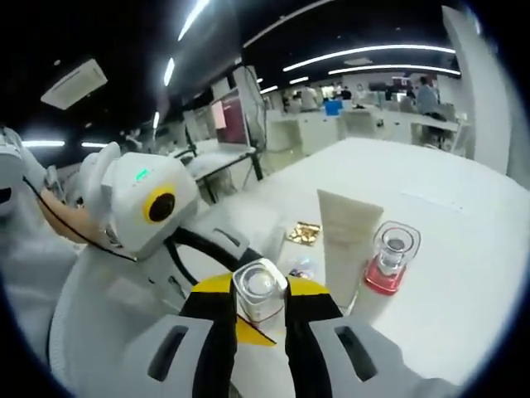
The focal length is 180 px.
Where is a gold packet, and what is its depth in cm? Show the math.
Position in the image: (304, 234)
Endpoints: (292, 230), (317, 236)
Size in pixels = sqrt((317 - 292)**2 + (236 - 230)**2) = 26 px
Real size ~ 5.7 cm
Distance = focal length * real size / size in pixels = 180 * 5.7 / 26 = 39.5 cm
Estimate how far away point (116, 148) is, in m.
0.097
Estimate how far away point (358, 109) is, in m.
1.539
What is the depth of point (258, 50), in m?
3.225
